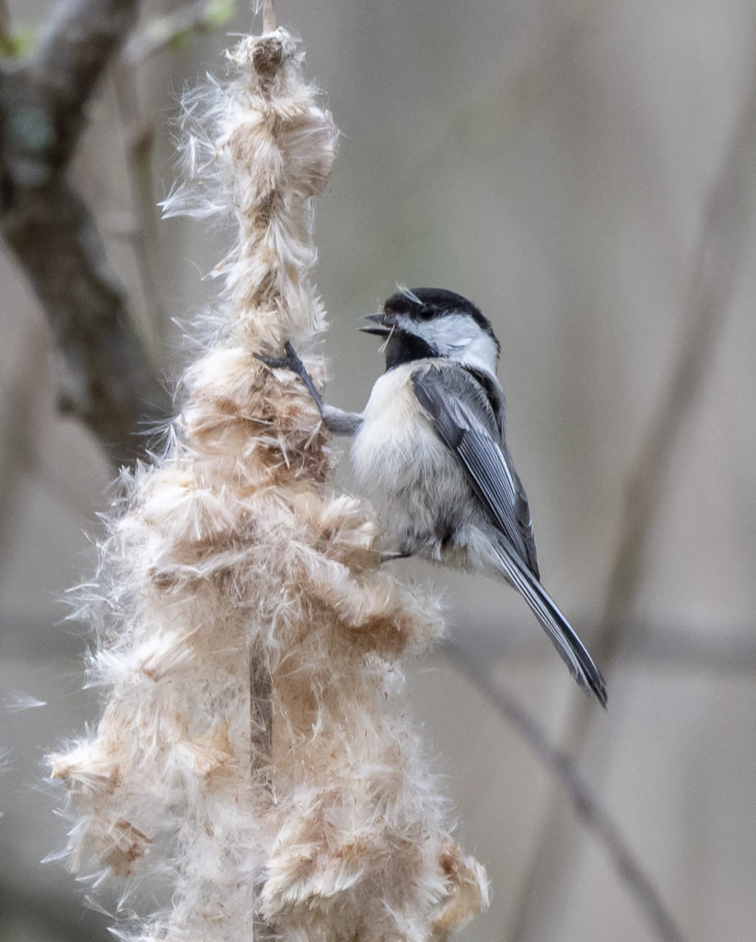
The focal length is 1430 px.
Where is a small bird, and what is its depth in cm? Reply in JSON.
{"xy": [447, 453], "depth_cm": 38.9}
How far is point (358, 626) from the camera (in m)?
0.291
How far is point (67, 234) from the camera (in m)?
0.409
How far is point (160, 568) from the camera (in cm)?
28.7
